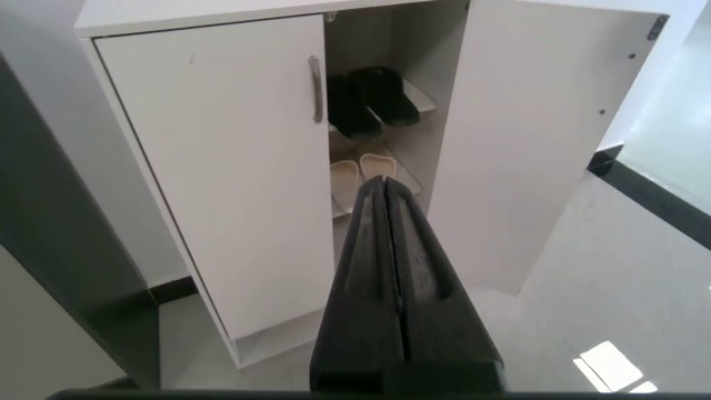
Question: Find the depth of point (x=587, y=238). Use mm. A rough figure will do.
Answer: 1161 mm

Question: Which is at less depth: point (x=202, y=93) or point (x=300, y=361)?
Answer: Point (x=202, y=93)

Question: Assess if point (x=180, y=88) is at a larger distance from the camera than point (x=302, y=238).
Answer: Nope

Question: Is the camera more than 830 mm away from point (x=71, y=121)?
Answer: Nope

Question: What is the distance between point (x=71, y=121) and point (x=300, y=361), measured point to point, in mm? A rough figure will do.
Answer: 695 mm

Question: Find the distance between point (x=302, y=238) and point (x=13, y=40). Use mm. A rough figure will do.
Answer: 535 mm

